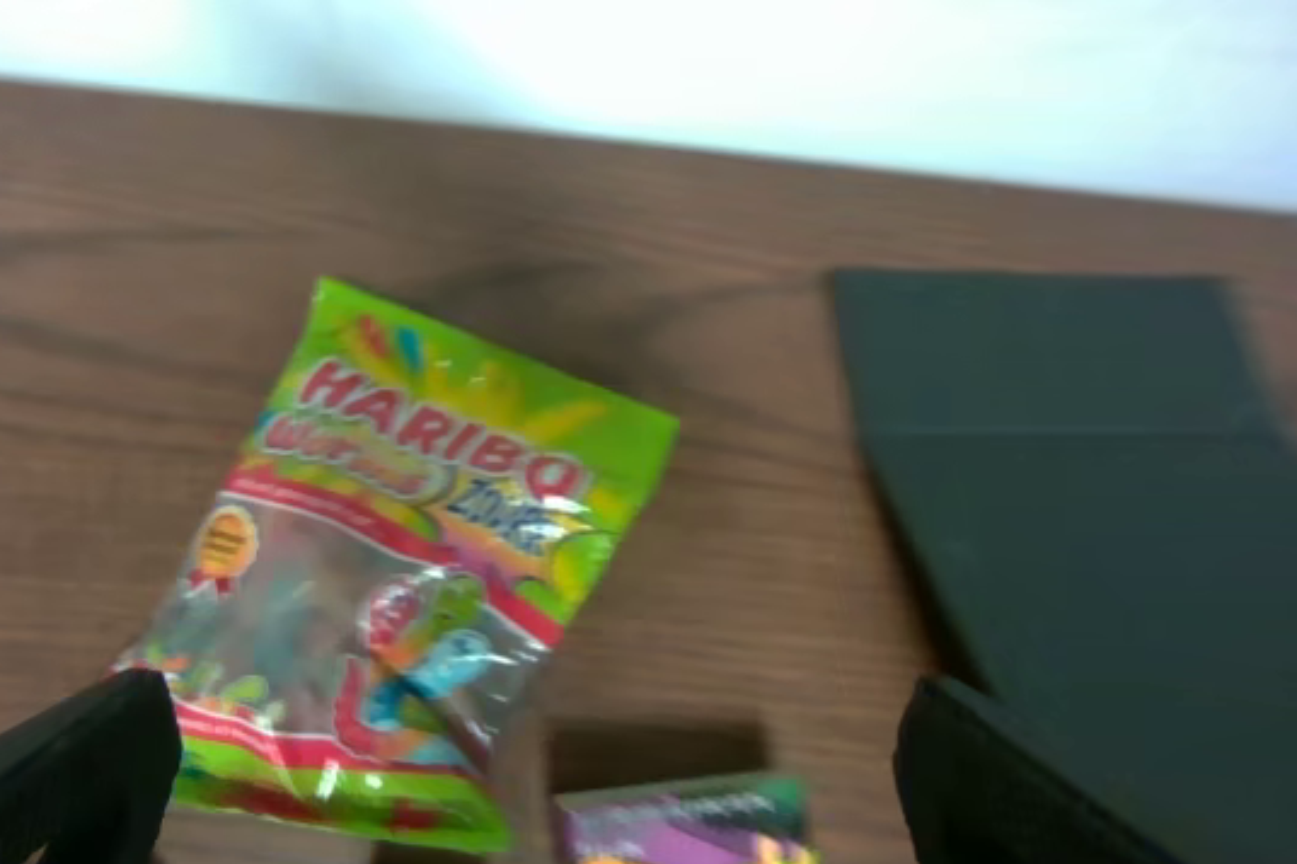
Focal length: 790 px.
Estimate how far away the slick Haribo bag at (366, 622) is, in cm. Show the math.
Physical size ≈ 16.8 cm
Edge pixels: (286, 818), (482, 341)
Apparent size = √((482 − 286)² + (818 − 341)²) = 516 px
Depth = focal length × physical size ÷ apparent size = 790 × 16.8 ÷ 516 = 25.7 cm
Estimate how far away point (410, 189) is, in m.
0.340
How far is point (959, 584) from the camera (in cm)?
28.2
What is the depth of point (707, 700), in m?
0.278
